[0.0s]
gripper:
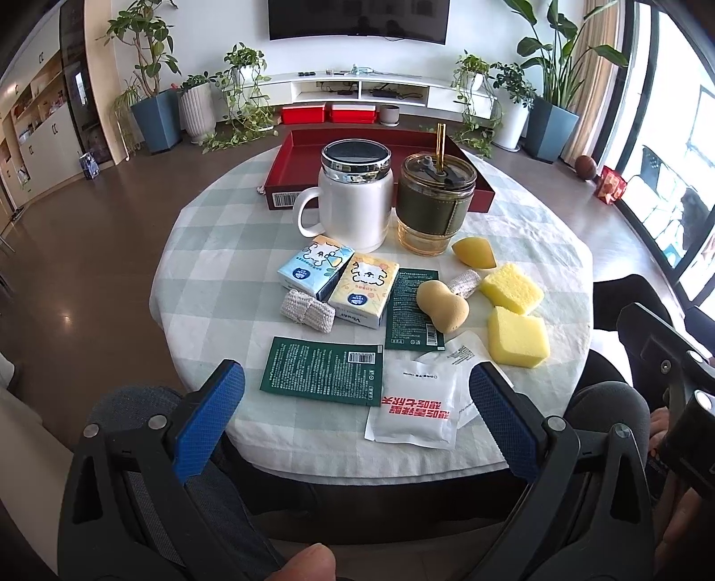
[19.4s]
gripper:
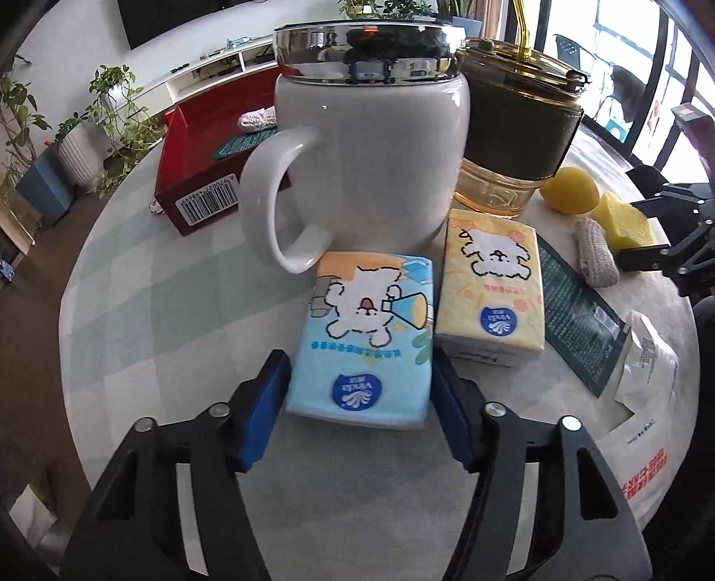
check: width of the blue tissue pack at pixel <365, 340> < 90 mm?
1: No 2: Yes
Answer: 2
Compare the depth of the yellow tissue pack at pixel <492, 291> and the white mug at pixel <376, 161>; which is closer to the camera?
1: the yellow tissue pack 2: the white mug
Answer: 2
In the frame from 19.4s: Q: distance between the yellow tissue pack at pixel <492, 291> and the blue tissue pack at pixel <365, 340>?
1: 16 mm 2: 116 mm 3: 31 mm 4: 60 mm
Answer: 4
